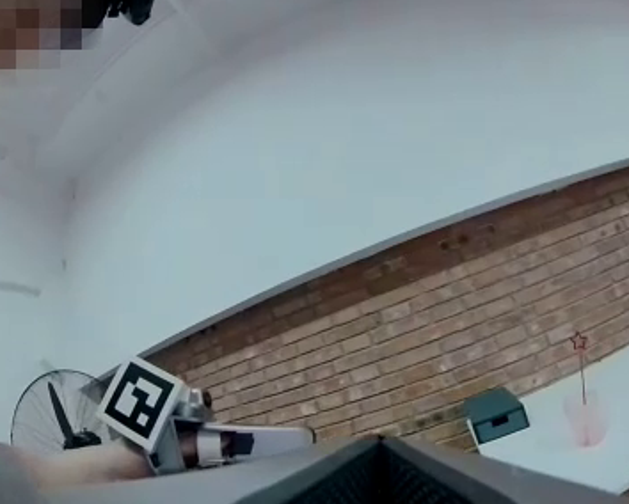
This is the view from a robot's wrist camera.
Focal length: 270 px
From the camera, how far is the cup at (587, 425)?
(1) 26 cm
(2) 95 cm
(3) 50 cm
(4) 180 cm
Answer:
1
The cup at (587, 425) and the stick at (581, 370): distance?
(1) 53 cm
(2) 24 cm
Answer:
1
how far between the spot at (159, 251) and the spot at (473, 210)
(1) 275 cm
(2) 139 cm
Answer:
2
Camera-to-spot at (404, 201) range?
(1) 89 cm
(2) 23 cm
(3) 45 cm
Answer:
1
